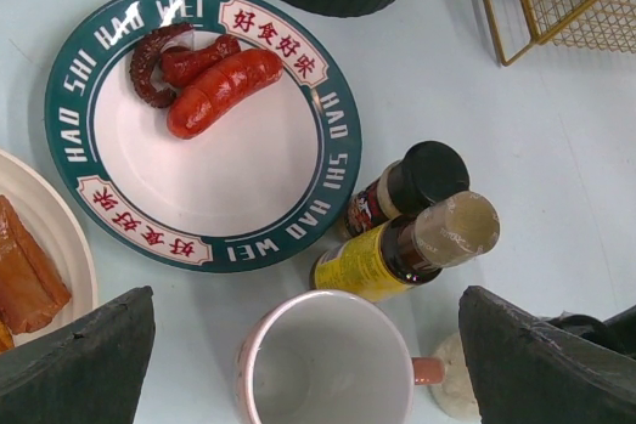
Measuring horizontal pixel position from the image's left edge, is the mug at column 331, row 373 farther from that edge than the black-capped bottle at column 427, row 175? No.
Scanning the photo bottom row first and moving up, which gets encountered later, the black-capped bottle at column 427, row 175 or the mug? The black-capped bottle.
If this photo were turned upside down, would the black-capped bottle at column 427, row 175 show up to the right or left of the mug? Left.
